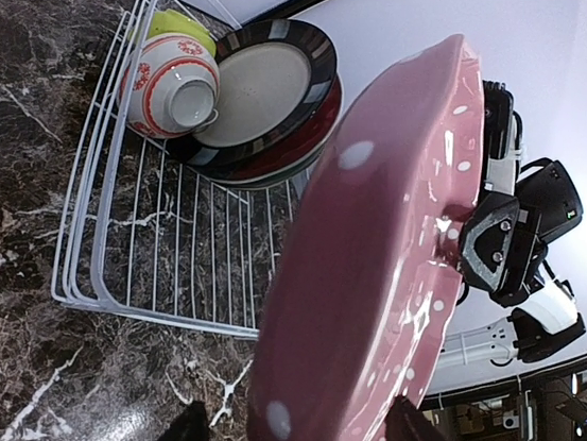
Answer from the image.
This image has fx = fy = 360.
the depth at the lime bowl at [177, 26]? 12.8in
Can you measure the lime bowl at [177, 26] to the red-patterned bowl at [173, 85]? 3.3in
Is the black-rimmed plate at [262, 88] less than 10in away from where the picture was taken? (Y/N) N
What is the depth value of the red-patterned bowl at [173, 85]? 11.8in
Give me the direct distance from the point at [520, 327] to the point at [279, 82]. 20.3in
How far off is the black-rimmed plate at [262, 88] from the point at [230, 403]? 14.4in
